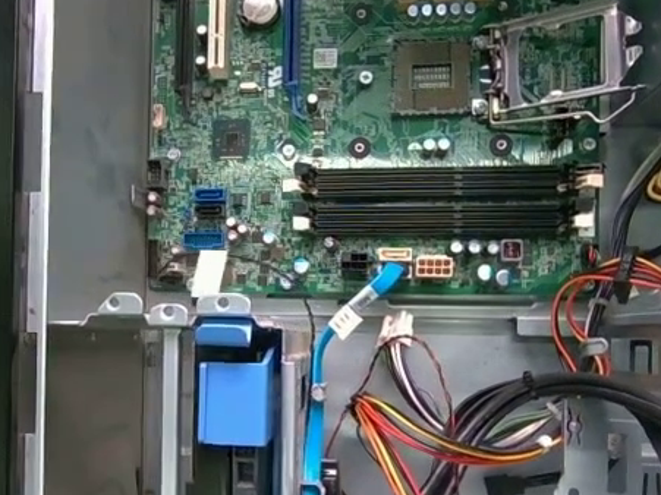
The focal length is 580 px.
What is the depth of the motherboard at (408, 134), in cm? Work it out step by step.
True size ≈ 24.7 cm
Opposite edges: (151, 134), (598, 134)
Size in the image = 598 - 151 = 447 px
Distance from the camera = focal length * true size / size in the image = 580 * 24.7 / 447 = 32.0 cm
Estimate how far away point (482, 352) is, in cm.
32.3
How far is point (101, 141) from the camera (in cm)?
28.4
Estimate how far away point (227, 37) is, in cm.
32.8
